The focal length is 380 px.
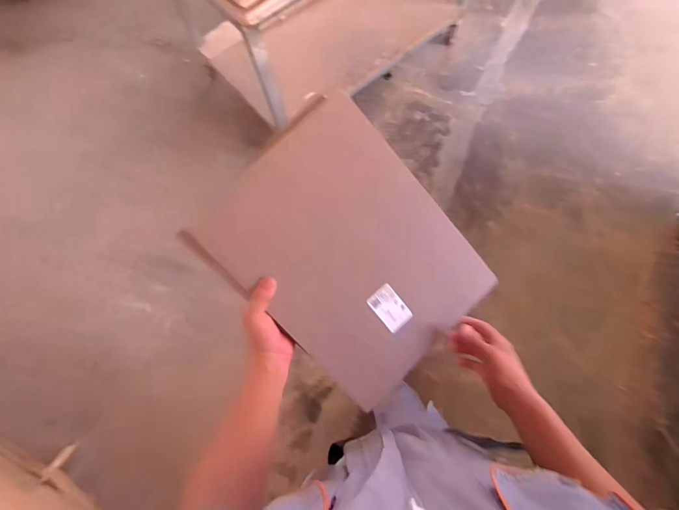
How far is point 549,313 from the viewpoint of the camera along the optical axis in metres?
1.382

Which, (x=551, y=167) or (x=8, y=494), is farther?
(x=551, y=167)

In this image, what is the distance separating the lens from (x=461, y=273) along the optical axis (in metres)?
0.554

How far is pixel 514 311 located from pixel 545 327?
4.62 inches

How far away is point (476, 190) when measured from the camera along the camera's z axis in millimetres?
1808

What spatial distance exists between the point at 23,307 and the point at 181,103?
4.846 ft

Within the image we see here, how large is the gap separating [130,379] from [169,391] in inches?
8.12

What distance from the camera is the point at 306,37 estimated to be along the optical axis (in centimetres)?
206.4

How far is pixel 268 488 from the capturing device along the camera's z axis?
434 millimetres

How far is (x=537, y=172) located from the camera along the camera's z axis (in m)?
1.833

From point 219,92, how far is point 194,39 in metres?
0.319

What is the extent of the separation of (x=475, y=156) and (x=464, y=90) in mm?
553

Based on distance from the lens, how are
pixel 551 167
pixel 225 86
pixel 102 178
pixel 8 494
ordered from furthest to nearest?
1. pixel 225 86
2. pixel 102 178
3. pixel 551 167
4. pixel 8 494

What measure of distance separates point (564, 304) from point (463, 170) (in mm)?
776

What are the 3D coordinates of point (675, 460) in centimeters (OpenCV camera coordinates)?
(103.9, 63.5, 116.9)

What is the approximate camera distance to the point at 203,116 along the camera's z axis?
94.40 inches

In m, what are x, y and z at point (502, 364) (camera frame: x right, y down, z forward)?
(0.216, 0.145, 0.501)

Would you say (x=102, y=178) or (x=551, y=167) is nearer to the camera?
(x=551, y=167)

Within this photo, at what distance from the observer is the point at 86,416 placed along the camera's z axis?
1.835m

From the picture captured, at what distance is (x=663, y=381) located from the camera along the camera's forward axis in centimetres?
126.4

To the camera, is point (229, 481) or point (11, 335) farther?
point (11, 335)

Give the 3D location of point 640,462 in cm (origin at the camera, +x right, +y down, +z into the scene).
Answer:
(96.0, 66.2, 120.3)

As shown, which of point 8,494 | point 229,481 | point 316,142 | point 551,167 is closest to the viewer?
point 229,481
